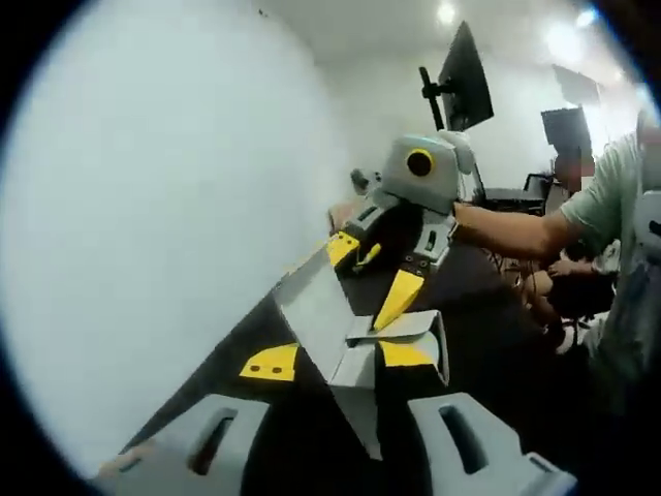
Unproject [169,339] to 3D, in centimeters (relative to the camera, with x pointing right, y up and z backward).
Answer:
(-34.9, -19.1, -33.2)

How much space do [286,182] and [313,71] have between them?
1.468 metres

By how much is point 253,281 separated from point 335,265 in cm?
55.6

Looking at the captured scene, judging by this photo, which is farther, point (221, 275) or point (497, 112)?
point (497, 112)

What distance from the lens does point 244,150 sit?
2.175ft

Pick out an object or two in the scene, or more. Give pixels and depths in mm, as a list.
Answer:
- white box [346, 352]: 126 mm

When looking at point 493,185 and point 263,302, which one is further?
point 493,185

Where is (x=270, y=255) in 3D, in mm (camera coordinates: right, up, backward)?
(-230, -24, -748)

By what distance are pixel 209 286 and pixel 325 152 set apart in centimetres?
133.1

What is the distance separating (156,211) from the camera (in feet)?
1.152

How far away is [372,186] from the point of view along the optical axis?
2.278 meters

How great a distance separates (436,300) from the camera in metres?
0.419

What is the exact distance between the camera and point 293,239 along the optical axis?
92.9cm

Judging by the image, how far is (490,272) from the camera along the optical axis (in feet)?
1.443

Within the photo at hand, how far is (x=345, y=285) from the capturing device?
0.603 m

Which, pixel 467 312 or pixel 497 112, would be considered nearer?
pixel 467 312

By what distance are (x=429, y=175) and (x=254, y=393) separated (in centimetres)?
18.2

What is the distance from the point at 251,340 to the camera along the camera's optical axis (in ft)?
1.467
